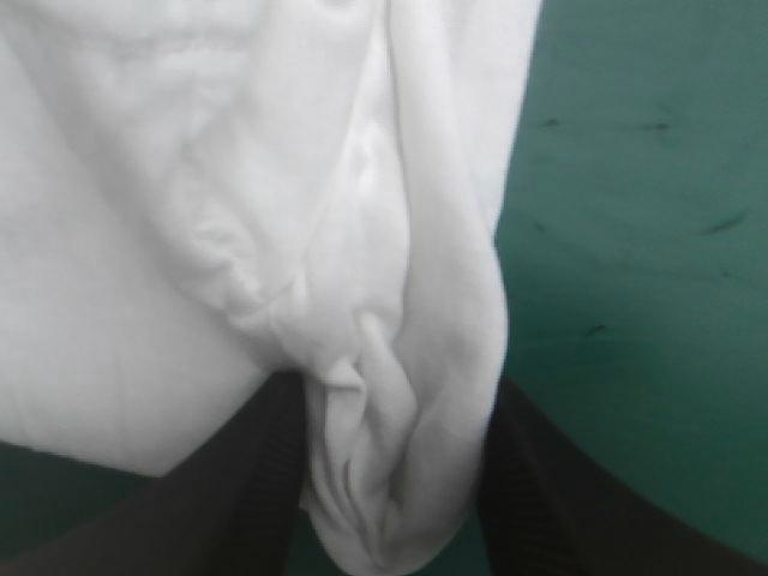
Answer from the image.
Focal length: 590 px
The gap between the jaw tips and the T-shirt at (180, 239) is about 2 inches.
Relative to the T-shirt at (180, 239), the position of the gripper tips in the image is lower.
